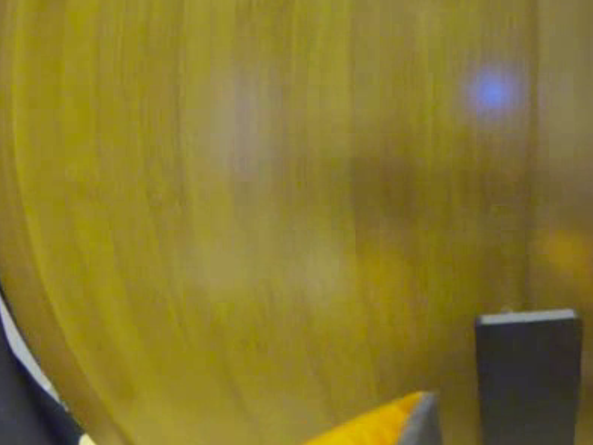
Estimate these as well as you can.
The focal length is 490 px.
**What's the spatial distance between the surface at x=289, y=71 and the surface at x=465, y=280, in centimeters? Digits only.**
9.7

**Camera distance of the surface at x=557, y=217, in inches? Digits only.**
5.5

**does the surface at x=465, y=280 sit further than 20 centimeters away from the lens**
No

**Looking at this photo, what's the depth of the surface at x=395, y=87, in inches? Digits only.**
5.6

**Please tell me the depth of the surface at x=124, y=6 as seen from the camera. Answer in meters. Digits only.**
0.156

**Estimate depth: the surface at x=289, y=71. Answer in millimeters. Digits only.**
148

